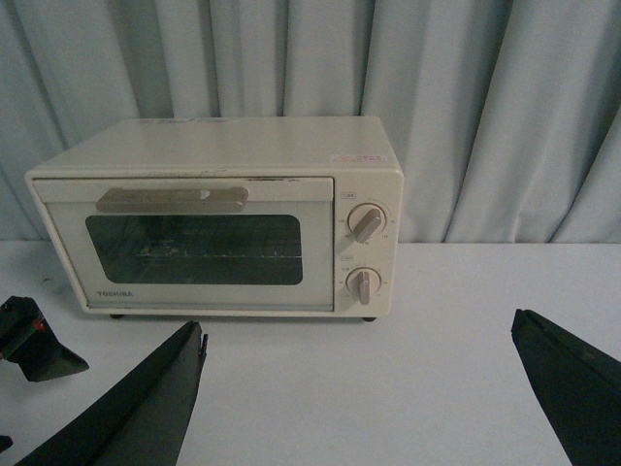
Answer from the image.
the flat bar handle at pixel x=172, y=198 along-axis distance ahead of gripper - 9.7 inches
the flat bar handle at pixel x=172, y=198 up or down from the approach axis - down
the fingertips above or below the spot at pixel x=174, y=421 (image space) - above
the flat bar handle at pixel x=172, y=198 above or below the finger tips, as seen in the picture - above
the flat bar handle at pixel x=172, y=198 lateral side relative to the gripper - left
